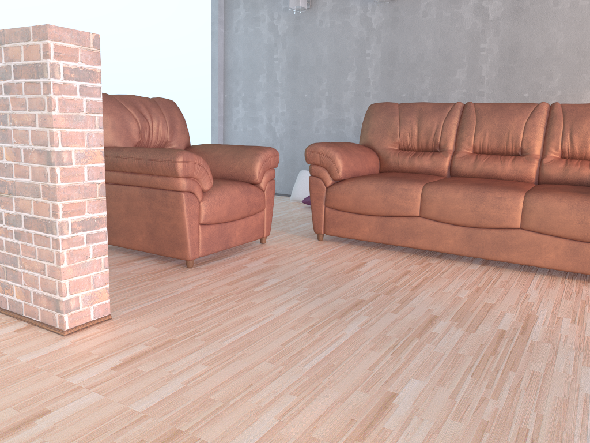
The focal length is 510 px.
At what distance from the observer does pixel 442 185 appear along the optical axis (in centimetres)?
300

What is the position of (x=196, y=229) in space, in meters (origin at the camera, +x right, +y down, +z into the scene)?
(-0.52, 0.04, 2.68)

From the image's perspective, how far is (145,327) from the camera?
1923 millimetres

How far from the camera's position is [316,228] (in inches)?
135

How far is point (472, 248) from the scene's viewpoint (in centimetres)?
293

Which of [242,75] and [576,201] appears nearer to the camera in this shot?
[576,201]

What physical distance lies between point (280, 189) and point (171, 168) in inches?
123

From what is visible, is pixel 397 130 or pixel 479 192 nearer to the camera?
pixel 479 192

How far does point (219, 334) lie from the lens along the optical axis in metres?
1.88

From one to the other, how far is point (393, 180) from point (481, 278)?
815 mm

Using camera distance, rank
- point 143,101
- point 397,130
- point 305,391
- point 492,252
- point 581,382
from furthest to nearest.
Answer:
point 397,130 → point 143,101 → point 492,252 → point 581,382 → point 305,391

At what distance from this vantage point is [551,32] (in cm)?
408

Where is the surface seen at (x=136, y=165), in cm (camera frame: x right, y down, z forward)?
(-82, -29, 264)

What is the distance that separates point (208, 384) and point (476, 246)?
1.93m

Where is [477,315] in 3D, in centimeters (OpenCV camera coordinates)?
(77, 40, 216)

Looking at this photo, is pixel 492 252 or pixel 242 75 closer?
pixel 492 252

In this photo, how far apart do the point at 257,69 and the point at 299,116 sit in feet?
2.40

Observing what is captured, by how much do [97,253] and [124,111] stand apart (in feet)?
4.59

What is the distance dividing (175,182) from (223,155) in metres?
0.74

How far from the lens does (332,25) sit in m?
5.03

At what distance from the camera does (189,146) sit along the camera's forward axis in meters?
3.51

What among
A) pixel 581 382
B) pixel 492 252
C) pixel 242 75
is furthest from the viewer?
pixel 242 75

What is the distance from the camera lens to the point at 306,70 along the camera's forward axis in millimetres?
5247
